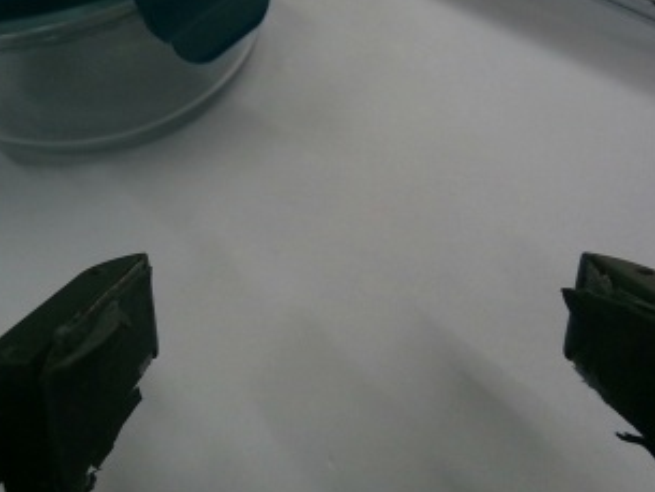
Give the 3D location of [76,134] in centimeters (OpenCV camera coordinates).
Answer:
(-9.1, -4.1, 16.7)

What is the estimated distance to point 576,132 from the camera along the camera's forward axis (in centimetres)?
16.8

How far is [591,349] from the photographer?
0.275 ft

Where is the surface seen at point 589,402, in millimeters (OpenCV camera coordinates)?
(68, 41, 122)

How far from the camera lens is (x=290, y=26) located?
197 mm

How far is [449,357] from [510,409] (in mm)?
19

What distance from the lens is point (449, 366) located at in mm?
127

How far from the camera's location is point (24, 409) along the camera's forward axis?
58 millimetres

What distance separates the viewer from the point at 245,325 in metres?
0.132

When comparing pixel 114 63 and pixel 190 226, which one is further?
pixel 114 63

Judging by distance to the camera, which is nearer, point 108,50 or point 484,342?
point 484,342

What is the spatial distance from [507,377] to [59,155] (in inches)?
6.37

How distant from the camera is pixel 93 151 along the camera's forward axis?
0.535 ft

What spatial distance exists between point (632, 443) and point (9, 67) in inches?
9.70

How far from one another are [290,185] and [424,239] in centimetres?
4.7

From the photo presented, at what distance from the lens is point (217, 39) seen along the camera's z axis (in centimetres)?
14.2

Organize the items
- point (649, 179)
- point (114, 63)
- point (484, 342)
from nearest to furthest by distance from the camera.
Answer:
point (484, 342)
point (649, 179)
point (114, 63)

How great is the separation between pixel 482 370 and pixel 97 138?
0.149m

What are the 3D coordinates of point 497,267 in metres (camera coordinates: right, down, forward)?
(0.051, 0.006, 0.142)

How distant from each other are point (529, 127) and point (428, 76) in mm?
43

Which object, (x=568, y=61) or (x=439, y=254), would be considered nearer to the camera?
(x=439, y=254)

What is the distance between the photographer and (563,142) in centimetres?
16.6

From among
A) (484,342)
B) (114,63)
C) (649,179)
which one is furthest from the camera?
(114,63)
